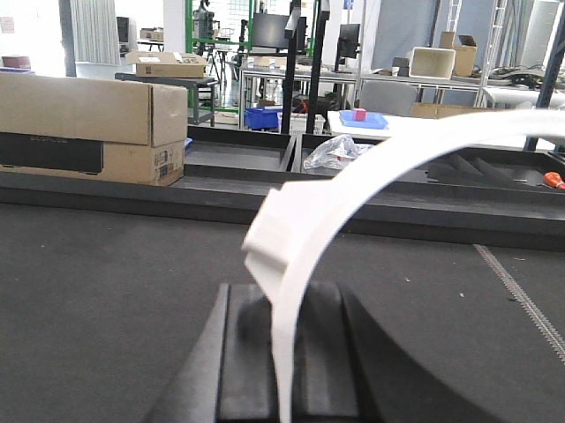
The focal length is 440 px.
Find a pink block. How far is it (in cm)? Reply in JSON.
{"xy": [359, 114], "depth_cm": 217.3}
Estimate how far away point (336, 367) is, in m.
0.081
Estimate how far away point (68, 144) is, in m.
0.946
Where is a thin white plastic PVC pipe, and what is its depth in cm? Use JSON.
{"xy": [298, 219], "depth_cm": 9.4}
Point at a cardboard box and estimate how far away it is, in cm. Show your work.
Pixel: (118, 131)
Opposite edges: (86, 178), (95, 79)
Span in the image = √((95 − 86)² + (178 − 79)²) = 99 px
Real span ≈ 21.4 cm
Distance from the camera = focal length × real span ÷ span in the image = 440 × 21.4 ÷ 99 = 95.1 cm
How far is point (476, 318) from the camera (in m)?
0.706
